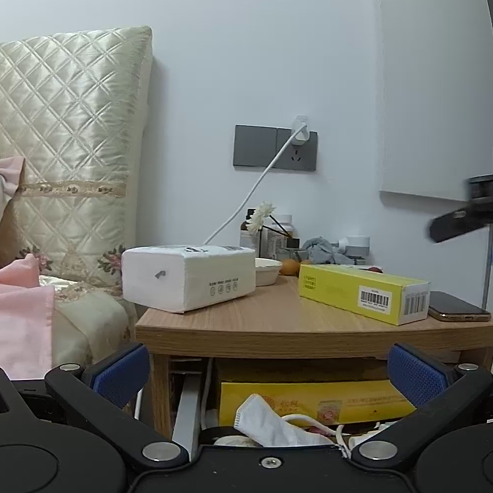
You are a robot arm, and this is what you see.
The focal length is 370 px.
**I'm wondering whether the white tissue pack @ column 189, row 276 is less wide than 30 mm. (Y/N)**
N

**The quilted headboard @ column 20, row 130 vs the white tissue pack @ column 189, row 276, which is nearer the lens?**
the white tissue pack

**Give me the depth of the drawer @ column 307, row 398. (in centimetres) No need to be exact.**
approximately 33 cm

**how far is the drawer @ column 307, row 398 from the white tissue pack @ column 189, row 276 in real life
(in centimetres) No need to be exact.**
approximately 16 cm

